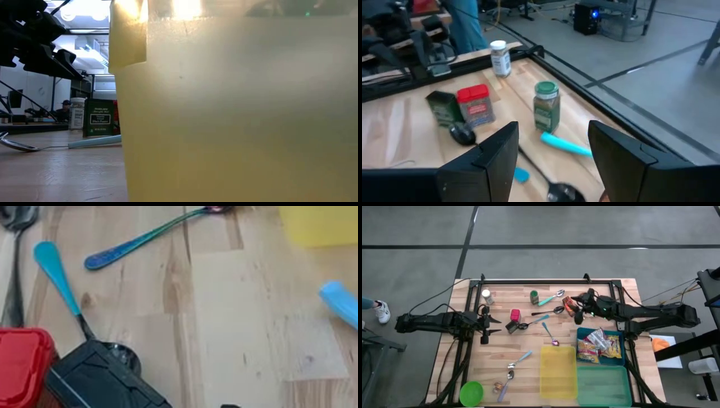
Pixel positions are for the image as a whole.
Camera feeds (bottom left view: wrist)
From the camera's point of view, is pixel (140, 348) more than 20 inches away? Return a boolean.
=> false
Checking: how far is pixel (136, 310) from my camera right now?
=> about 30.9 centimeters
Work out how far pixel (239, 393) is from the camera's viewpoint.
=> about 25.5 centimeters
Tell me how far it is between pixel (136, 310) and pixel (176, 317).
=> about 3.2 centimeters
